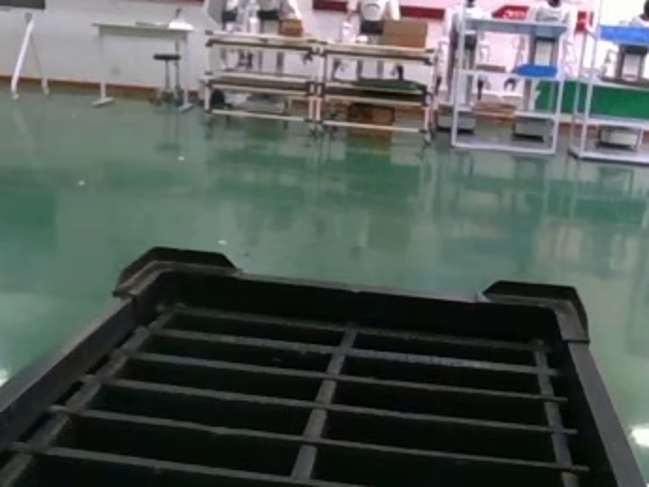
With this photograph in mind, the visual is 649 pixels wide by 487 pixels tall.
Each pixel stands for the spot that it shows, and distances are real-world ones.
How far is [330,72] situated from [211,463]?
6.03m

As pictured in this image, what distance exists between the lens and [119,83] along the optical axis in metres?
6.82

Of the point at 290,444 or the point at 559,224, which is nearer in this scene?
the point at 290,444

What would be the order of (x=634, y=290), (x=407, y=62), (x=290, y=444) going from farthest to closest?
1. (x=407, y=62)
2. (x=634, y=290)
3. (x=290, y=444)

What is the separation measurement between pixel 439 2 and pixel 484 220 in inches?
122.63

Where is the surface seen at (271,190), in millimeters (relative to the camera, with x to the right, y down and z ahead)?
(-301, -304, 4329)

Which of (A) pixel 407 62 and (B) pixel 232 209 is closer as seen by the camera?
(B) pixel 232 209

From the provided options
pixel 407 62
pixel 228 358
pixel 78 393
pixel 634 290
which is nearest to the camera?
pixel 78 393

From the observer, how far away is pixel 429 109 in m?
6.13

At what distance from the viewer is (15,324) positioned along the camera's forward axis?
8.188ft

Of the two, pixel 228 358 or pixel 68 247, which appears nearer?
pixel 228 358

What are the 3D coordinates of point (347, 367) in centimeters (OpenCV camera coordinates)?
(1.6, 8.5, 50.5)

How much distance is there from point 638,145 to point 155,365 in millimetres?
6278

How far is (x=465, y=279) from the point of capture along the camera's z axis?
121.08 inches

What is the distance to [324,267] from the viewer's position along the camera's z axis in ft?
10.20

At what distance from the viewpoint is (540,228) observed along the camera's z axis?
3.93 meters

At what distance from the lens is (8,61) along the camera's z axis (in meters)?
6.84

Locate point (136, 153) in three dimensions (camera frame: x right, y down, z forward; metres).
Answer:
(-1.256, -0.605, 5.064)

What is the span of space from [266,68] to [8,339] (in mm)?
4459

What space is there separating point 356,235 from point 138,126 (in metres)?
3.00

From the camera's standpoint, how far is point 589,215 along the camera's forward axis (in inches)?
168.38

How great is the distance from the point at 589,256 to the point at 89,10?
509.0cm

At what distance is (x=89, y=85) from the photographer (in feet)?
22.75
